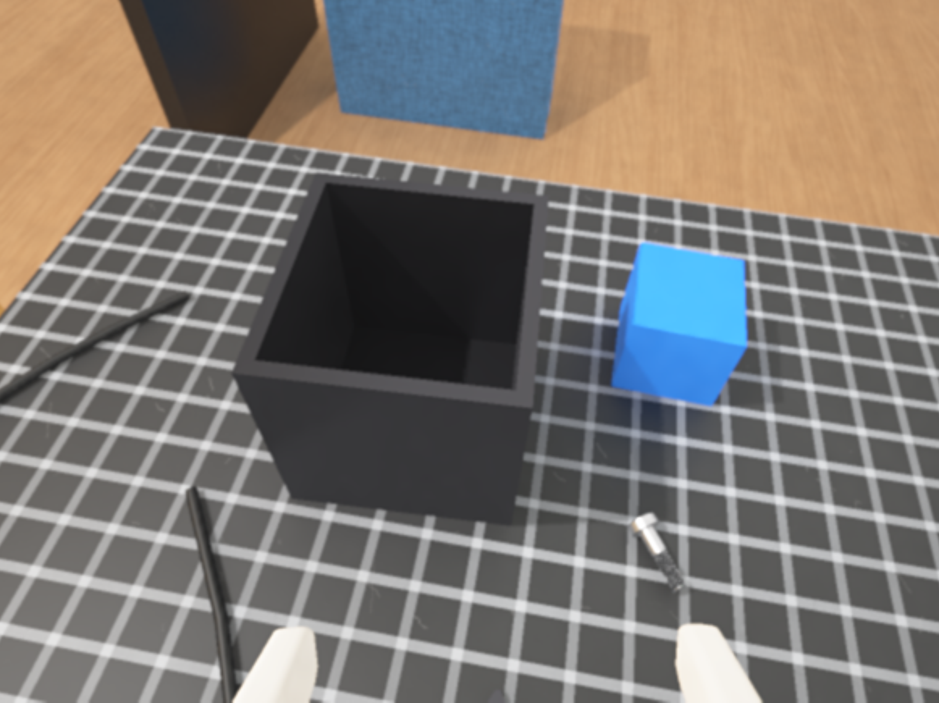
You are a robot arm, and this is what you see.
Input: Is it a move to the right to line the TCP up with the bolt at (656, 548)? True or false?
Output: True
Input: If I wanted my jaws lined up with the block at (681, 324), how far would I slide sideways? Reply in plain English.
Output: Estimate: 73 millimeters to the right.
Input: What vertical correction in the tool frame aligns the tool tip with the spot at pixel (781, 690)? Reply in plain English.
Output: Target offset 101 millimeters down.
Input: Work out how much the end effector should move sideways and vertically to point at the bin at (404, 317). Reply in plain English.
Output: Roughly 42 millimeters to the left and 1 millimeter up.
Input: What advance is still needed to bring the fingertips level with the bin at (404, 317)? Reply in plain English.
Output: 198 millimeters along the approach axis.
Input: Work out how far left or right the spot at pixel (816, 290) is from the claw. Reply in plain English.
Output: Roughly 165 millimeters to the right.
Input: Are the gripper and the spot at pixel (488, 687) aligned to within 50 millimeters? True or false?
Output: False
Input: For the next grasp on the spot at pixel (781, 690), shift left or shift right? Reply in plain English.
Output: From what I can see, right.
